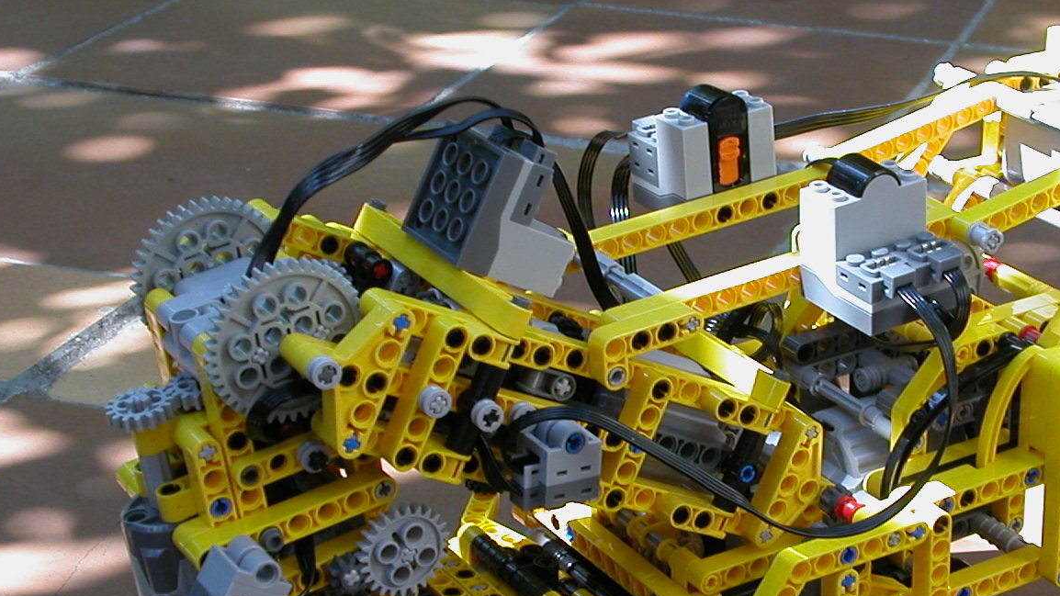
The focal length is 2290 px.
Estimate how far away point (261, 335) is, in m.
0.56
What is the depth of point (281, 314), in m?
0.56
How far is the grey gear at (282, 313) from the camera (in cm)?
56.0
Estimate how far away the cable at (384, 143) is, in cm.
59.7
